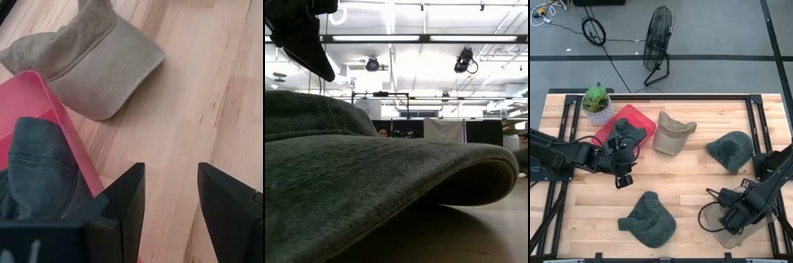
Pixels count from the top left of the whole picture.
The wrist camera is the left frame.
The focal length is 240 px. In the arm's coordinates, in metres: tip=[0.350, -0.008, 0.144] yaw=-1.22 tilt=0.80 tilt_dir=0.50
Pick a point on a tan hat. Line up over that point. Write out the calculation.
Tan hat: at (94, 62)
Going straight down, the gripper lands at: (183, 215)
Gap right in the image ≈ -0.092 m
Gap up in the image ≈ 0.166 m
Image right, in the arm's axes = (cos(yaw), sin(yaw)) = (cos(-1.22), sin(-1.22)) = (0.344, -0.939)
Image up, in the arm's axes = (-sin(yaw), cos(yaw)) = (0.939, 0.344)
Move = gap right · image right + gap up · image up = -0.092 · (0.344, -0.939) + 0.166 · (0.939, 0.344) = (0.124, 0.143) m
Target = tip + move = (0.350, -0.008) + (0.124, 0.143) = (0.474, 0.135) m
Length of the move = √(0.124² + 0.143²) = 0.189 m
Lined up before the move (within 0.02 m)? 0.189 ≥ 0.02, so no
